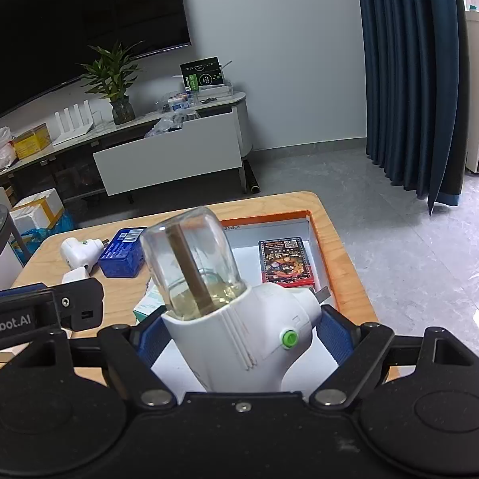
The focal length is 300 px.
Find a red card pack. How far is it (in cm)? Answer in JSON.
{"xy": [282, 258], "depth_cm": 35.8}
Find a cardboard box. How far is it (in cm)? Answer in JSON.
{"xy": [33, 140], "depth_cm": 122.2}
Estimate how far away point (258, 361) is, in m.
0.105
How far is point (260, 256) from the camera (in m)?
0.367
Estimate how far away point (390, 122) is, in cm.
117.2
